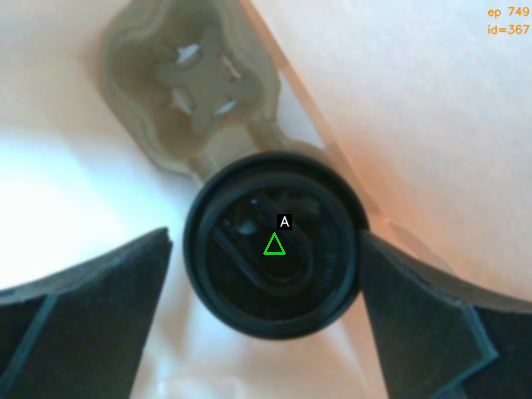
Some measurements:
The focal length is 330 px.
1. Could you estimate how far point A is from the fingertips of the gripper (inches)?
0.3 in
